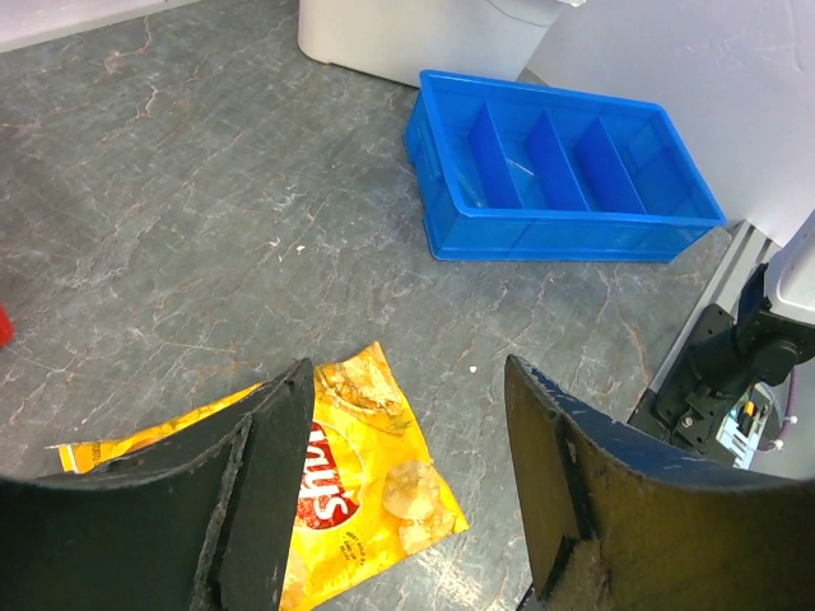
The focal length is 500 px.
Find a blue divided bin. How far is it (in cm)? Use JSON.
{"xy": [532, 172], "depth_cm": 63.2}
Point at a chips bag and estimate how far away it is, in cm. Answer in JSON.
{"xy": [375, 503], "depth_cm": 37.7}
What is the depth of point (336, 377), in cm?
41.7
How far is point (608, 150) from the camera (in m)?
0.630
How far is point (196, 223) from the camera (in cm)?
46.6
